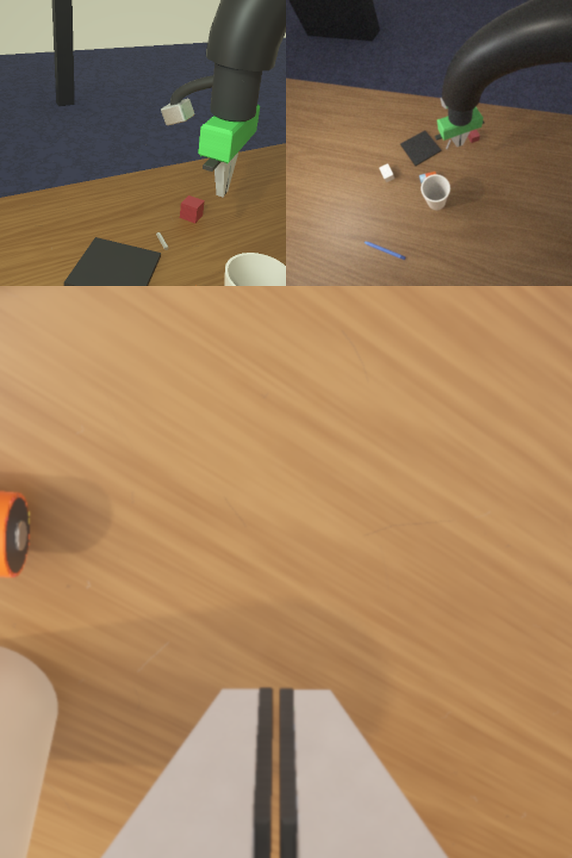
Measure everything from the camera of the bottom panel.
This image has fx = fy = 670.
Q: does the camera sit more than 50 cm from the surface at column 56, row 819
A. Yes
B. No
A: B
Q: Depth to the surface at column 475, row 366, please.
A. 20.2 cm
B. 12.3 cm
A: A
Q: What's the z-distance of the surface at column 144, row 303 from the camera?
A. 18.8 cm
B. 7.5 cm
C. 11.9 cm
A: A
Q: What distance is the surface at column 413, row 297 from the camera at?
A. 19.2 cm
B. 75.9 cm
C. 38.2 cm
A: A
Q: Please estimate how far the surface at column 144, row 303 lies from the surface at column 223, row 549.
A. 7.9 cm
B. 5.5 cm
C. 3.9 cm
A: A
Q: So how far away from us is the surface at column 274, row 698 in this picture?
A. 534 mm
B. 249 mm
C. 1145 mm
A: B
